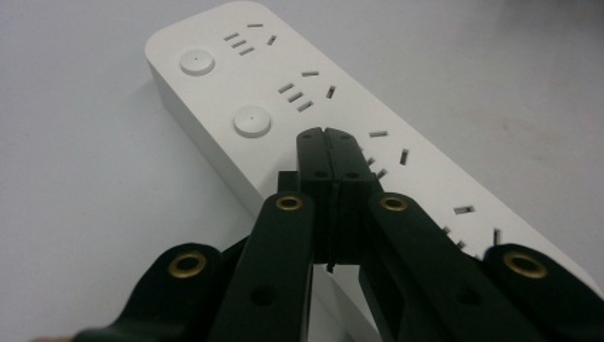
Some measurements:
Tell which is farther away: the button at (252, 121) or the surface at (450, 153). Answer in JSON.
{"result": "surface at (450, 153)"}

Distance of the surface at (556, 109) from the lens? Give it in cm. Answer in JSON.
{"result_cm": 18.1}

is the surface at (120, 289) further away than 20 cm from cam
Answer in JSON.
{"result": false}

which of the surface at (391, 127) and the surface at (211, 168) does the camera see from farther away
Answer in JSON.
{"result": "surface at (211, 168)"}

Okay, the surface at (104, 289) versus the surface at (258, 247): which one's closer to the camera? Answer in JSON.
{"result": "surface at (258, 247)"}

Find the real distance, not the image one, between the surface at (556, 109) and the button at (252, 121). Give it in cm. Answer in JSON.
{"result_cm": 18.2}

